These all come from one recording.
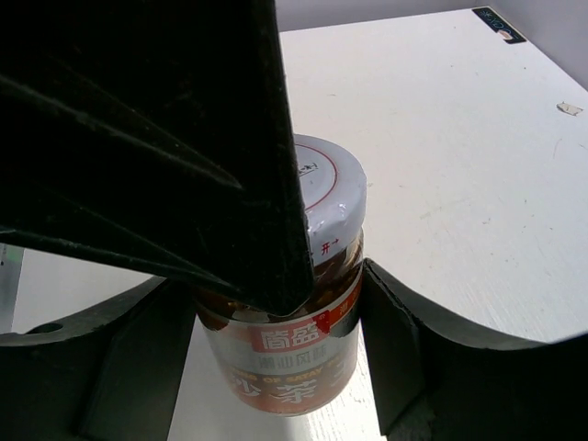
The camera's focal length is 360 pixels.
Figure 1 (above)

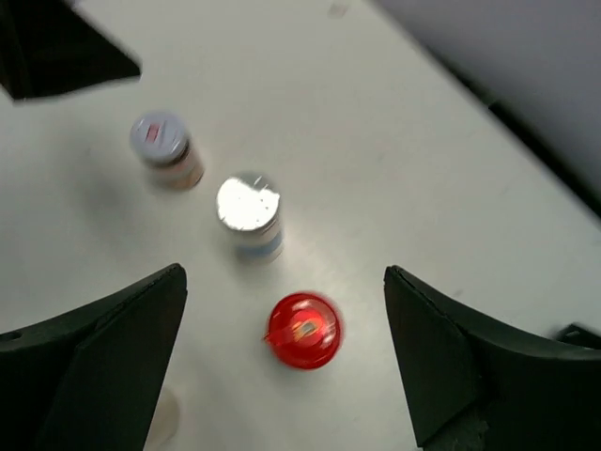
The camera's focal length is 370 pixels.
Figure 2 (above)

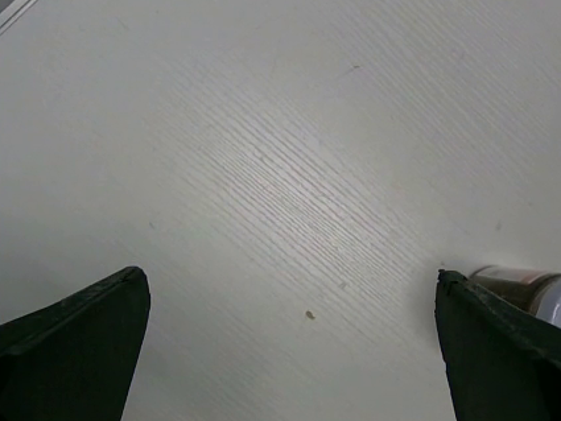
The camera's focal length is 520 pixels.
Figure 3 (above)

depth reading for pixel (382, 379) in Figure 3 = 0.35 meters
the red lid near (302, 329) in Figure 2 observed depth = 0.32 meters
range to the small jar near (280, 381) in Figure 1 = 0.13 meters
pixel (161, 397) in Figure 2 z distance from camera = 0.42 meters
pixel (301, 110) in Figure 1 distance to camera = 0.45 meters
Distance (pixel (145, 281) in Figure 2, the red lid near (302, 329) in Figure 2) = 0.22 meters
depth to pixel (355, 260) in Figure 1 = 0.11 meters
